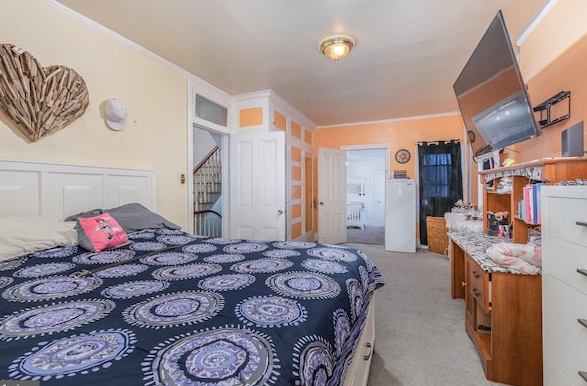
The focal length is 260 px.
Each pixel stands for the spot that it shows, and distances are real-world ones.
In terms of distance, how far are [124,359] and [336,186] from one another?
199 inches

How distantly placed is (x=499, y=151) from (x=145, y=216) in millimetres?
3350

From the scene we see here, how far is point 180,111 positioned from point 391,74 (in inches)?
99.5

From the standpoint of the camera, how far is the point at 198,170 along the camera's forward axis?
430cm

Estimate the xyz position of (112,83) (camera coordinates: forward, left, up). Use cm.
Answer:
(234, 163, 98)

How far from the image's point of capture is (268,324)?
74 centimetres

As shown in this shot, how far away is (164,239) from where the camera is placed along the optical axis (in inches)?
75.8

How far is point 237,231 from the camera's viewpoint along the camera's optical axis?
3827 mm

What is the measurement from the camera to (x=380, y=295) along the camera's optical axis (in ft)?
9.34

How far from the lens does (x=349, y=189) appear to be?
28.7ft

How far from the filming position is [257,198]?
3.72 meters

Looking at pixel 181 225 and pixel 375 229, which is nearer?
pixel 181 225

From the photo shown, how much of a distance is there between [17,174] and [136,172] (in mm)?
845

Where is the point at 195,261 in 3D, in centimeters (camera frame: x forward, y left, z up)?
(142, 53, -37)

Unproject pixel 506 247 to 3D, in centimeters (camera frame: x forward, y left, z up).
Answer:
(161, -129, -33)

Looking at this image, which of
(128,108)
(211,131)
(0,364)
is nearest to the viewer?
(0,364)

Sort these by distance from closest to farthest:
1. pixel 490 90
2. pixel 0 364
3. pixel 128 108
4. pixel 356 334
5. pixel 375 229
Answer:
pixel 0 364 < pixel 356 334 < pixel 490 90 < pixel 128 108 < pixel 375 229

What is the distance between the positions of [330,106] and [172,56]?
2.51m

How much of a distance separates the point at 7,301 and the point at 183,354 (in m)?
0.77

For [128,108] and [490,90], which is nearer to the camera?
[490,90]

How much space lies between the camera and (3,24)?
67.2 inches

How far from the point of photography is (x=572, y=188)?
42.9 inches

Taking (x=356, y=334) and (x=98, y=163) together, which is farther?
(x=98, y=163)
